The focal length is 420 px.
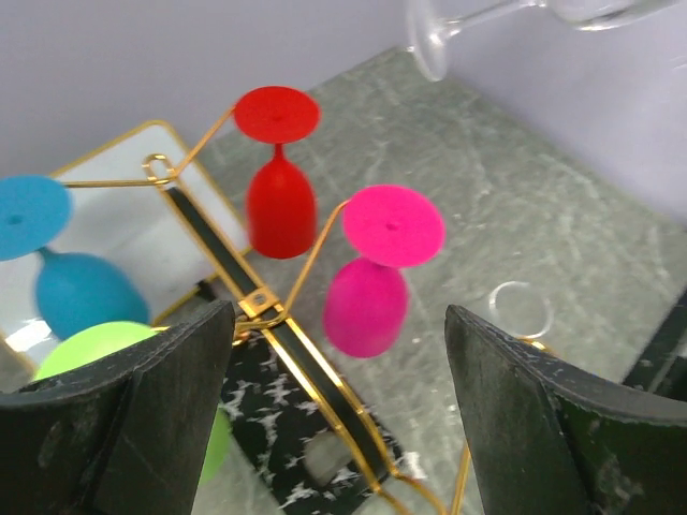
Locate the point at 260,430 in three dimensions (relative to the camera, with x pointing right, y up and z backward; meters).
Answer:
(-0.092, -0.192, -0.470)

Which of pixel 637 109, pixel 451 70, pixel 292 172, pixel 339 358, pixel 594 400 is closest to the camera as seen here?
pixel 594 400

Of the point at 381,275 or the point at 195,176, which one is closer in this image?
the point at 381,275

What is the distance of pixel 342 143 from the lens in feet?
2.435

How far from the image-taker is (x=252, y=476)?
0.462 m

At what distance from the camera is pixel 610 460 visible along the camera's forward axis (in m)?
0.063

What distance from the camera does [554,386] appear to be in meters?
0.080

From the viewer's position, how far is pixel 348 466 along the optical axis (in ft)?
1.496

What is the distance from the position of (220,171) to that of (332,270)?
26.0cm

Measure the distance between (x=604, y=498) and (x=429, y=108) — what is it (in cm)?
82.1

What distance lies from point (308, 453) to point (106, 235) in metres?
0.350

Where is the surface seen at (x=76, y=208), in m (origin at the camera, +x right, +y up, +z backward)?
(-0.315, 0.061, -0.493)

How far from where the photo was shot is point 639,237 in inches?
26.57

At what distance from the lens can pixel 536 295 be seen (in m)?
0.406

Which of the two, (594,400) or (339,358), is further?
(339,358)

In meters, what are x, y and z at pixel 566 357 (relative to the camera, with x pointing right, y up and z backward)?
(0.299, -0.131, -0.558)

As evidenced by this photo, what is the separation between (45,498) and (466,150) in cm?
77.6

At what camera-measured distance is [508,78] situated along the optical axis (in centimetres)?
81.6

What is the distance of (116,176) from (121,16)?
189 mm

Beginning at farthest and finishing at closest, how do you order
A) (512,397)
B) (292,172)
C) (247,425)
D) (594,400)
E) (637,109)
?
(637,109), (247,425), (292,172), (512,397), (594,400)

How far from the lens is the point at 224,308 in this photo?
14.3 centimetres

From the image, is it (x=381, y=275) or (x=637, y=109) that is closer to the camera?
(x=381, y=275)

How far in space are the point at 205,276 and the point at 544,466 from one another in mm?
524
